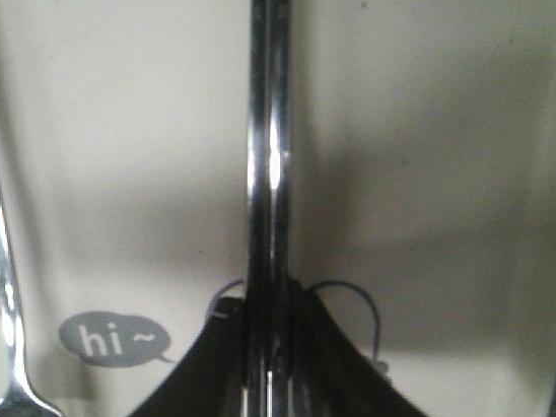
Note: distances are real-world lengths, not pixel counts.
The vector from the point at (x=94, y=123) to the point at (x=90, y=84) has a length of 9 mm.
The vector from the point at (x=501, y=413) to the point at (x=375, y=349) has a length of 39 mm.
The vector from the point at (x=526, y=170) to the point at (x=153, y=269) has a length of 96 mm.
Relative to the camera, the point at (x=153, y=269) sits at a depth of 134 mm.
The camera is separated from the point at (x=375, y=349) by 137 mm.
The camera sees the point at (x=501, y=413) at a depth of 140 mm.
The estimated depth of the point at (x=526, y=170) from the camera is 119 mm.
Relative to the camera, the point at (x=94, y=123) sits at a depth of 122 mm.
